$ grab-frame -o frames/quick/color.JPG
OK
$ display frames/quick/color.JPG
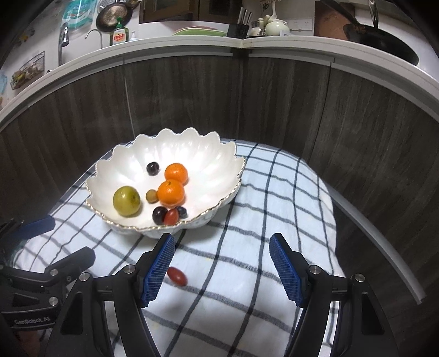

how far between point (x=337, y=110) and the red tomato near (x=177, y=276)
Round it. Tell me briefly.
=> I get 46 cm.
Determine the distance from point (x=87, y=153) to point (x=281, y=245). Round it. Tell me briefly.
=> I get 66 cm.
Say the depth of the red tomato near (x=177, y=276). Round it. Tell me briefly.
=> 18 cm.
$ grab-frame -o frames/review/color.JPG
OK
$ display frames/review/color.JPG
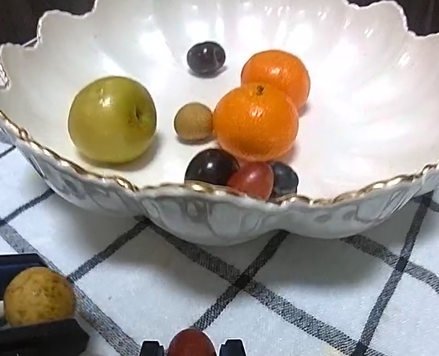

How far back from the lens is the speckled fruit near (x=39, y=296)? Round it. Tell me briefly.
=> Approximately 12 cm.
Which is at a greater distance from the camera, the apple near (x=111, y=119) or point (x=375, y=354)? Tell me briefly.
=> I think the apple near (x=111, y=119).
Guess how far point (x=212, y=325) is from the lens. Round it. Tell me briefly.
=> Close to 15 cm.
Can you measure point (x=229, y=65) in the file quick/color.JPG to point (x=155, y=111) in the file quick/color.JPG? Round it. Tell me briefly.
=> About 33 cm, straight-line.
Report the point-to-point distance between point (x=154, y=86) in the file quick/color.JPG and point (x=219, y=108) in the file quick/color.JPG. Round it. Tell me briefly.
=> Roughly 27 cm in a straight line.
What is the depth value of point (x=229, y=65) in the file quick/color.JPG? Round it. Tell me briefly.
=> Estimated at 52 cm.
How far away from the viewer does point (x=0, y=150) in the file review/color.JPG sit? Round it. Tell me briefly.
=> Around 25 cm.
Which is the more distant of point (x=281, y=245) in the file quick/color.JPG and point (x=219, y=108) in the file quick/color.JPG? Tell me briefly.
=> I think point (x=219, y=108) in the file quick/color.JPG.
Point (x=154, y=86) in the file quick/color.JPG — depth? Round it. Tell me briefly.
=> Close to 46 cm.
